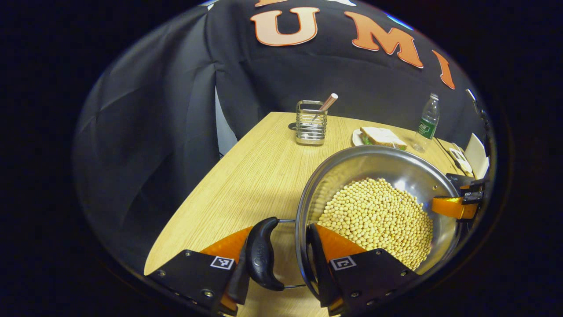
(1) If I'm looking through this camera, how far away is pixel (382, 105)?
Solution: 44.8 cm
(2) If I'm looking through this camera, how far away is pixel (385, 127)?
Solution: 39.2 cm
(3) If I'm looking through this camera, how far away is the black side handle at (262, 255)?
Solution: 7.6 cm
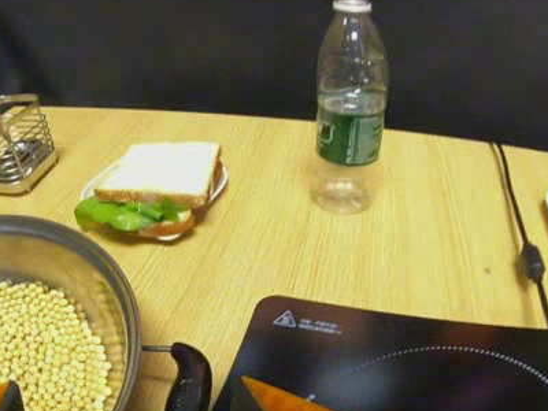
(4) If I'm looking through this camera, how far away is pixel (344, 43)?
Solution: 32.8 cm
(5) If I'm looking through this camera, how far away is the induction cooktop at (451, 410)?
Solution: 22.0 cm
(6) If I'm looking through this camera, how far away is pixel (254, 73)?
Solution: 65.7 cm
